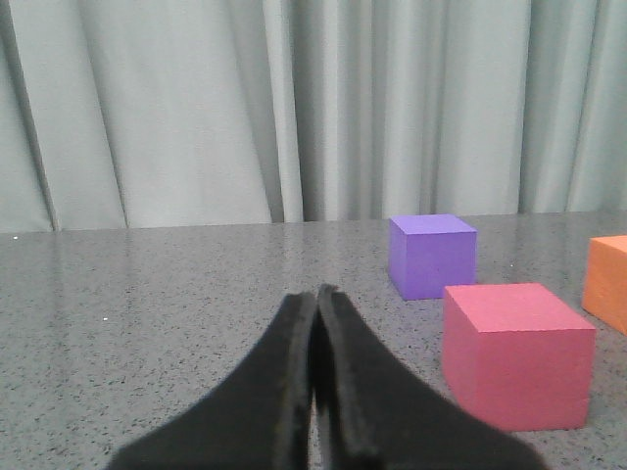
I'm trying to tell which is farther from the camera, the surface at (84, 208) or the purple cube.
The surface at (84, 208).
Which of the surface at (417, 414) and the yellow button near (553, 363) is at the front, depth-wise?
This photo doesn't show any yellow button.
Does the camera see the surface at (482, 229) at a greater distance than the surface at (350, 377)?
Yep.
Can you measure the surface at (163, 338) to the surface at (417, 176)?
44.2 cm.
